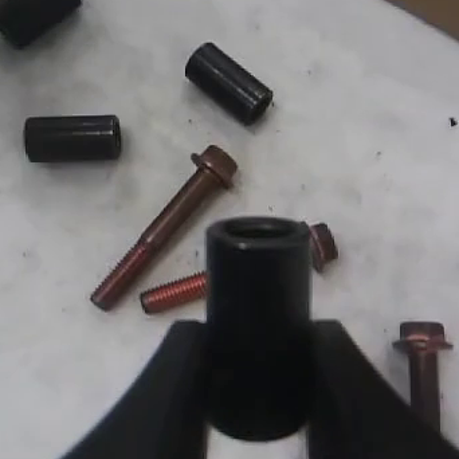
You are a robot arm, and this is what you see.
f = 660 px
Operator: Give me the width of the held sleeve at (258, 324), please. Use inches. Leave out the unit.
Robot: 0.6
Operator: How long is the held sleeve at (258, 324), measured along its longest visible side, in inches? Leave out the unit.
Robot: 1.4
